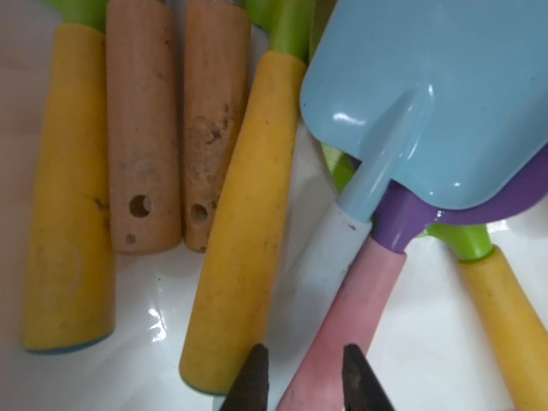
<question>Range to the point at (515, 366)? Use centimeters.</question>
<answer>10.3 centimeters</answer>
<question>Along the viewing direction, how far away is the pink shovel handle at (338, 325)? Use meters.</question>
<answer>0.105 meters</answer>
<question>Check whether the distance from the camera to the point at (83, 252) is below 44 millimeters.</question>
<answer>no</answer>
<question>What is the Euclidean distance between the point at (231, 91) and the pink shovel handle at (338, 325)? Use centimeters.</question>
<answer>8.1 centimeters</answer>
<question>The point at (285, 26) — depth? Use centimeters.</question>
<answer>9.5 centimeters</answer>
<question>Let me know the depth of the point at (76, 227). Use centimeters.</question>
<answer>10.5 centimeters</answer>
